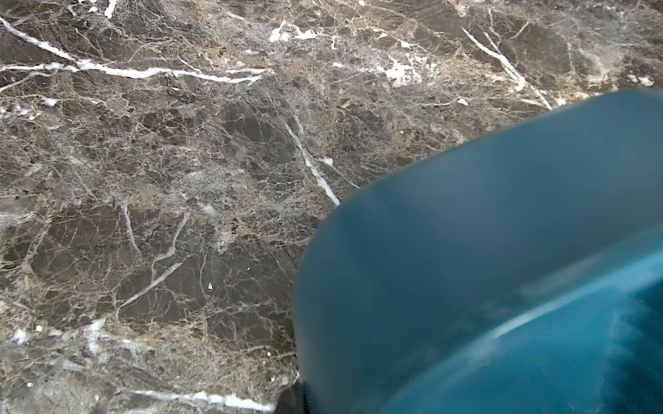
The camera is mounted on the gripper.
How far does the camera sit from the point at 13,217, in centimeters? Roughly is fine.
24 cm
does the point at 224,236 sit further than 10 cm away from the lens
Answer yes or no.
yes
depth of the point at 274,110
Use centimeters. Roughly is fine.
30 cm
how far away is the point at 281,163 from the camera in this shot
Use centimeters. Roughly is fine.
29 cm
camera to the point at 101,148 longer than camera to the point at 444,9? Answer yes or no.
no
